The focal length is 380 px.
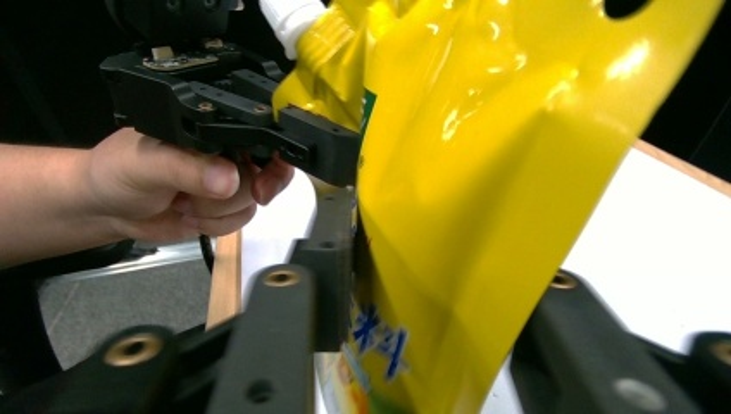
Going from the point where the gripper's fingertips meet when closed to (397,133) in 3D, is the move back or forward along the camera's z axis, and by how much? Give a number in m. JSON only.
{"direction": "back", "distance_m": 0.026}

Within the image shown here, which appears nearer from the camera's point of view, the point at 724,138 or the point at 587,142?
the point at 587,142

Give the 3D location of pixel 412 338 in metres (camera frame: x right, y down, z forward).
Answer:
(0.011, 0.030, 0.086)

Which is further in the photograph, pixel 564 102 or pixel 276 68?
pixel 276 68

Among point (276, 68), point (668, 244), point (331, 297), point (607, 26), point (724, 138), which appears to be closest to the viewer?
point (607, 26)

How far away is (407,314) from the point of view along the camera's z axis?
0.085m

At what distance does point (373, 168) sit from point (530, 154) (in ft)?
0.129

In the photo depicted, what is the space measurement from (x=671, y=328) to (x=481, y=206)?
11.73 inches

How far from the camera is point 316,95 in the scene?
6.34 inches

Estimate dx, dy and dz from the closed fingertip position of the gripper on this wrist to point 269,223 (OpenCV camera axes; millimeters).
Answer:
(-111, 11, 290)

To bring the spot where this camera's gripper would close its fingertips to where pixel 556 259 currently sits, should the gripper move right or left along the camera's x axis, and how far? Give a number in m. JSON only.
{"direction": "right", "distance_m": 0.023}

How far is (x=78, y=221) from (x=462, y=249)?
0.872 feet

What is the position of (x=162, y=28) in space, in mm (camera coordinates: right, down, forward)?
(-94, -83, 172)

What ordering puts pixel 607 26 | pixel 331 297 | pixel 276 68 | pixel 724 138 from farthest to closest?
1. pixel 724 138
2. pixel 276 68
3. pixel 331 297
4. pixel 607 26

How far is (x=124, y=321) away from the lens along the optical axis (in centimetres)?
106.1

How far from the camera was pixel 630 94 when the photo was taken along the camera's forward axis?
0.172ft

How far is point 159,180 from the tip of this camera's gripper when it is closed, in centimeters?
13.8

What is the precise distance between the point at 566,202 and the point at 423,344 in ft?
0.145

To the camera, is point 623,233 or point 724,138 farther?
point 724,138

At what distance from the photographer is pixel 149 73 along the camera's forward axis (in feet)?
0.530

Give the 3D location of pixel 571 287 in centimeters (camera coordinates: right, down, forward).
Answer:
(4.0, 1.6, 7.2)

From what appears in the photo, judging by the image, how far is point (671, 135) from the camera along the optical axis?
4.095ft

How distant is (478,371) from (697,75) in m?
1.499

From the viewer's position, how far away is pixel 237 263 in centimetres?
35.7

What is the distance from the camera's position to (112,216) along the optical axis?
0.753ft

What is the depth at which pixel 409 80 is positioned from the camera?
0.279 ft

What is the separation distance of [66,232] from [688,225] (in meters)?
0.521
